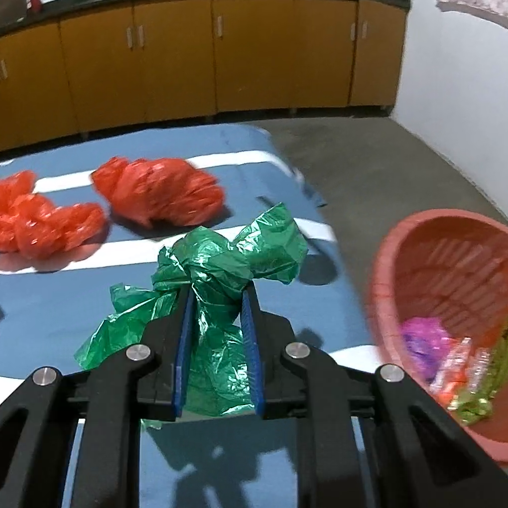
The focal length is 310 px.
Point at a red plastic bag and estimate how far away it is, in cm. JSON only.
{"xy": [144, 191], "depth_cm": 24.3}
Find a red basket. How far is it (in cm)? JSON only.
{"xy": [460, 268], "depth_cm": 29.7}
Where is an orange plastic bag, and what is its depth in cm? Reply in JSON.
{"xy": [13, 220], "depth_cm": 22.3}
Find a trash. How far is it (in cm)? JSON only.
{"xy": [429, 343], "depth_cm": 22.2}
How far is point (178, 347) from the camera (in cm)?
8.0
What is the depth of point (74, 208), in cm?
25.9
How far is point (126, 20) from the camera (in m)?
1.208
